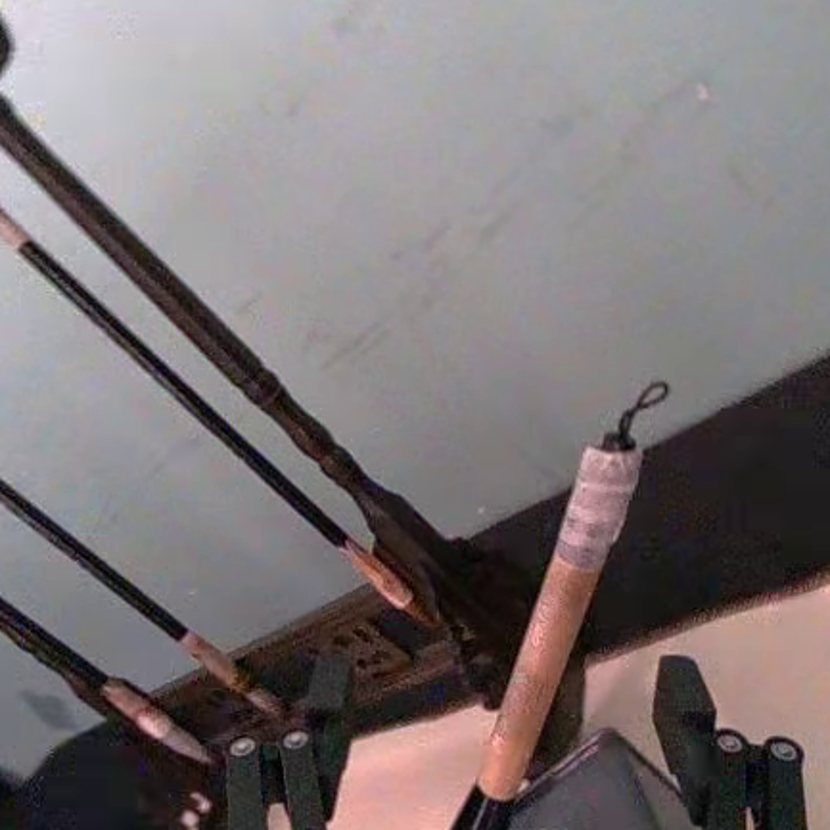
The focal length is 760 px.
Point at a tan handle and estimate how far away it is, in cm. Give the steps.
Position in the image: (543, 622)
Opposite edges: (542, 581), (591, 597)
Size in the image = √((591 - 542)² + (597 - 581)²) = 52 px
Physical size ≈ 1.4 cm
Distance = focal length × physical size / size in the image = 760 × 1.4 / 52 = 20.5 cm
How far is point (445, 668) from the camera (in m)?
0.345
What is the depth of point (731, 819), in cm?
12.3
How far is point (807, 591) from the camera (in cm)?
30.4
